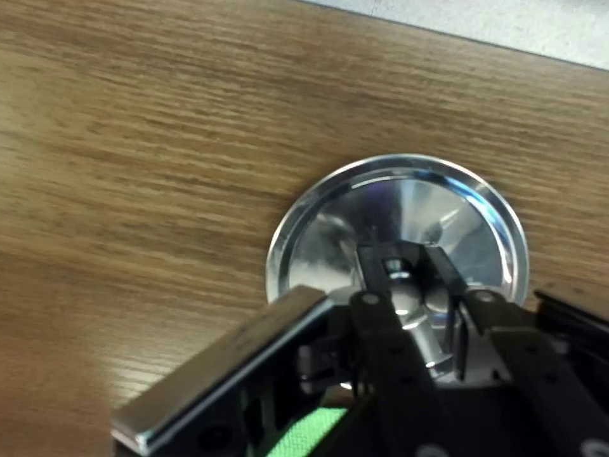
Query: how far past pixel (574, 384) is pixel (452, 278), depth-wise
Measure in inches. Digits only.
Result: 2.3
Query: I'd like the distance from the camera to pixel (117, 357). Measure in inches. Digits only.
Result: 7.6
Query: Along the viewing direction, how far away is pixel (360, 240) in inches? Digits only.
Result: 6.8
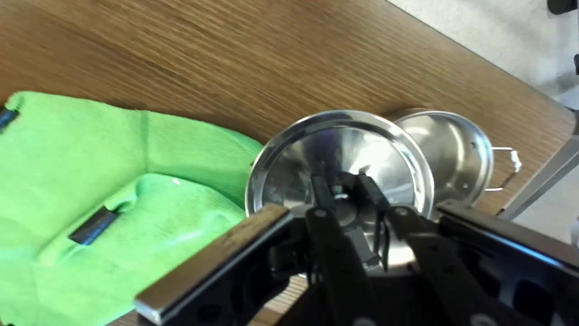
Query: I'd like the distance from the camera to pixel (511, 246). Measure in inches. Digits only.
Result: 4.0
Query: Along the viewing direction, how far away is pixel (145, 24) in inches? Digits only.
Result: 8.9
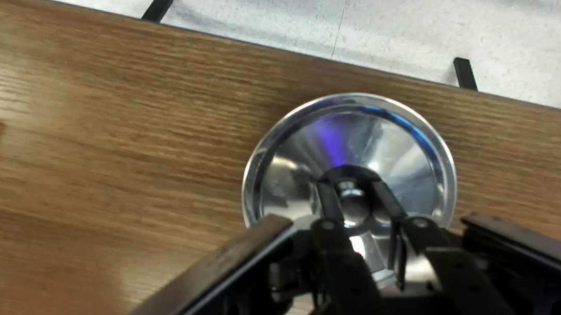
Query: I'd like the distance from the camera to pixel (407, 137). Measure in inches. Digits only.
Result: 6.7
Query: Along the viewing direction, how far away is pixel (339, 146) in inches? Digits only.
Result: 6.7
